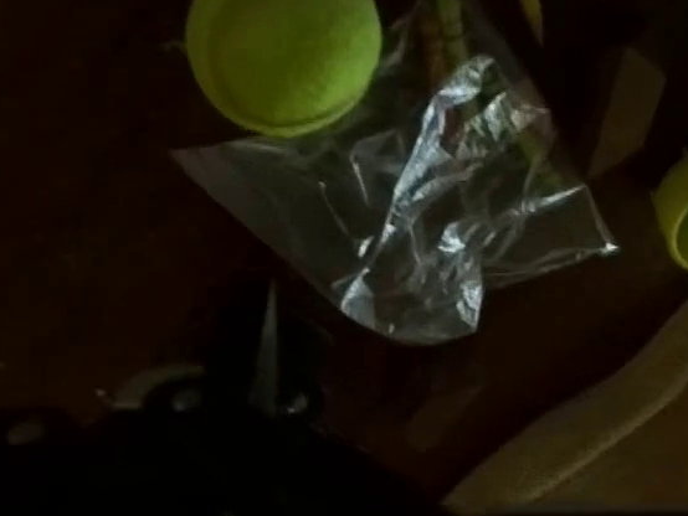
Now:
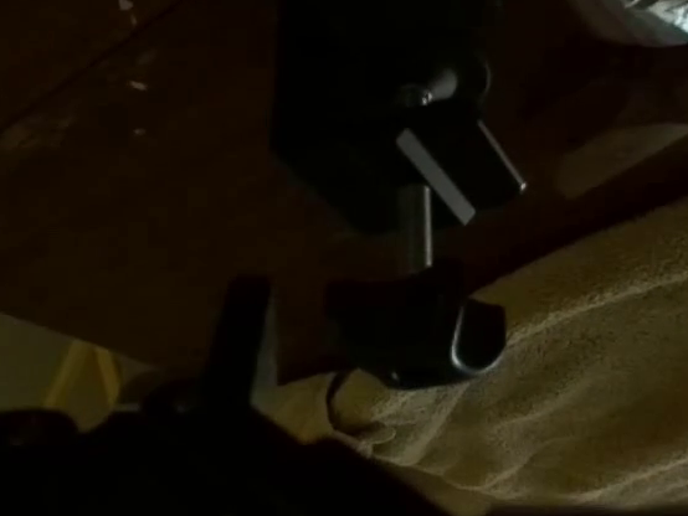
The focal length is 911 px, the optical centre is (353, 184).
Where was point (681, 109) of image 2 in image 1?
[467, 378]
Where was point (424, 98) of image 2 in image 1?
[284, 413]
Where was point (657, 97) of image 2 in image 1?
[451, 374]
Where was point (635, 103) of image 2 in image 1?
[438, 381]
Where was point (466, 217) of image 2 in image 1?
hidden
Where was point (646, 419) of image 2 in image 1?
out of view
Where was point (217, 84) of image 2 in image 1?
hidden
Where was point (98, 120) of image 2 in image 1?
hidden
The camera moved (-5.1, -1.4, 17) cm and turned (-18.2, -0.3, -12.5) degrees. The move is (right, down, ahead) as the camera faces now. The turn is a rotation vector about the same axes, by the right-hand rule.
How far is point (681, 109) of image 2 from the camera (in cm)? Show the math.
Match in image 1: (467, 378)
Lens distortion: small
With the camera's turn undone = (467, 378) rotated by (18.2, 0.3, 12.5) degrees = (457, 108)
Parallax in x = 457 − 681 = -224 px
Pixels from centre = 457 − 353 = 104 px
Depth = (focal length × move right − pixels from centre × move ahead) / parallax = (911 × (-5.1) − 104 × 17) / (-224) = (-4646.1 − 1768) / (-224) = -6414.1 / (-224) = 28.6 cm
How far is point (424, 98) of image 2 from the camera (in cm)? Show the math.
Match in image 1: (284, 413)
Lens distortion: small
With the camera's turn undone = (284, 413) rotated by (18.2, 0.3, 12.5) degrees = (275, 102)
Parallax in x = 275 − 424 = -149 px
Pixels from centre = 275 − 353 = -78 px
Depth = (focal length × move right − pixels from centre × move ahead) / parallax = (911 × (-5.1) − (-78) × 17) / (-149) = (-4646.1 − (-1326)) / (-149) = -3320.1 / (-149) = 22.3 cm
